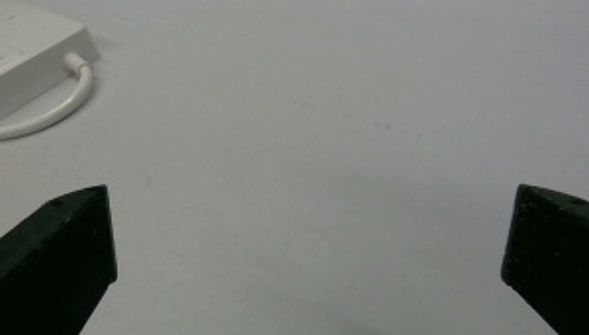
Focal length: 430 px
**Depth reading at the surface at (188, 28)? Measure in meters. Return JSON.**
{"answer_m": 0.302}

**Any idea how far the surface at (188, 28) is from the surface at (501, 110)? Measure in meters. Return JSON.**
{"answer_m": 0.211}

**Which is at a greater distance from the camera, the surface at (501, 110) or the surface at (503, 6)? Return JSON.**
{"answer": "surface at (503, 6)"}

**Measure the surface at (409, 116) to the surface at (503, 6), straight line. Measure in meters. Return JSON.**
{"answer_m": 0.123}

